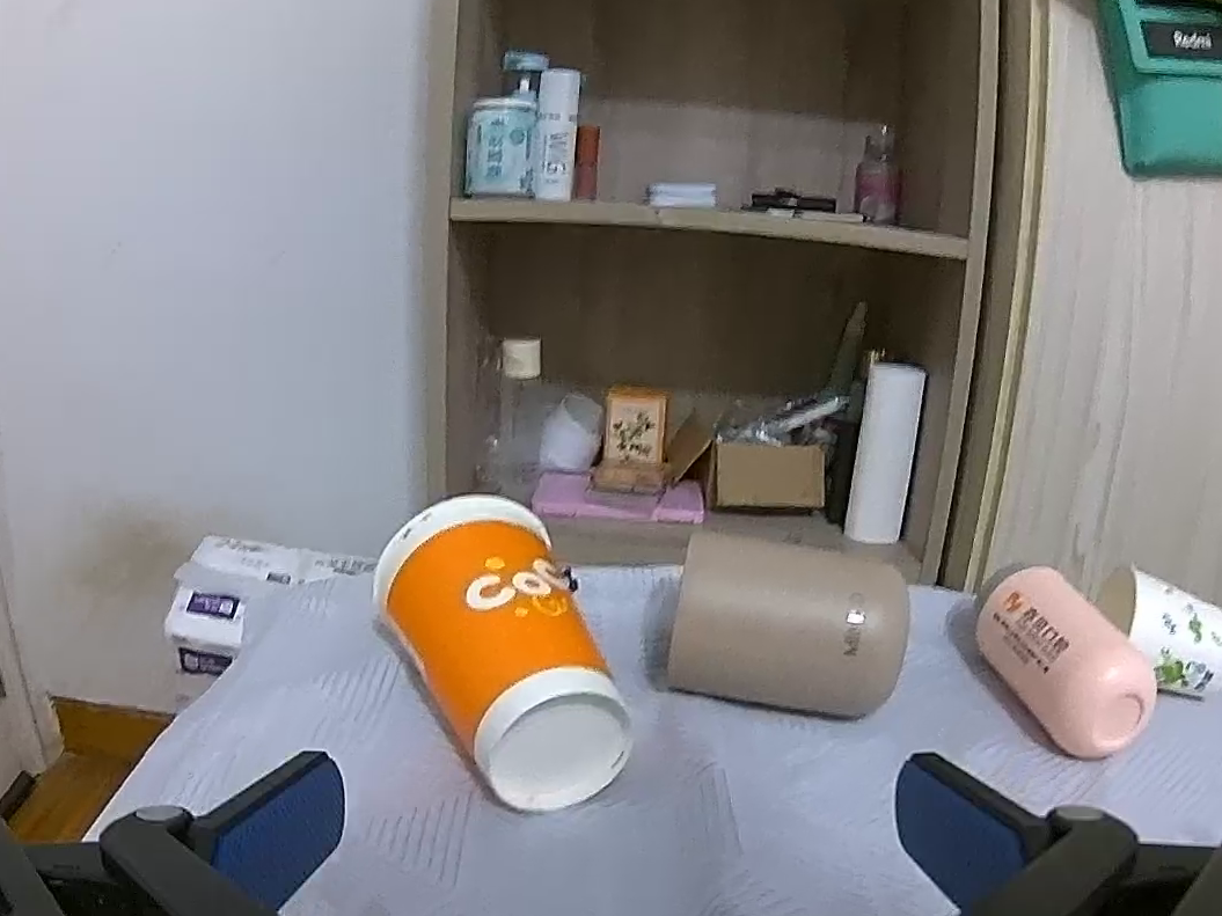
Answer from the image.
Which thirds line would the pink cup near (1065, 673) have to cross the centre of the frame to reach: left or right?
left
Name the side of the tan cup near (787, 638) where the orange paper cup near (503, 650) isn't, right or left.
right
If I pad the canvas so the pink cup near (1065, 673) ends up centred, which side needs no padding, right or left?
left
If you removed whichever of the tan cup near (787, 638) or the white leaf-print paper cup near (1180, 632) is further right in the image, which would remain?
the tan cup
From the camera's view, would pushing the white leaf-print paper cup near (1180, 632) on its right side make it slide toward the orange paper cup near (503, 650)?
yes
